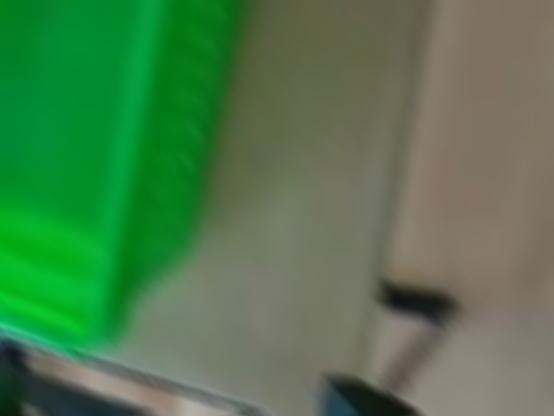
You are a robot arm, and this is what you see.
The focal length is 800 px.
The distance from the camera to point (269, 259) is 22 centimetres.
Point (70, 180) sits 23 centimetres from the camera.
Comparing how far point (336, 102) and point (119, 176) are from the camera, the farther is point (336, 102).
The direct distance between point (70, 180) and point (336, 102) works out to 8 centimetres.
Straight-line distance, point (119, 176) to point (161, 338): 8 centimetres.
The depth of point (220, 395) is 22 centimetres.
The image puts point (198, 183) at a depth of 21 centimetres.
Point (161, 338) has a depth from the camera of 23 centimetres.
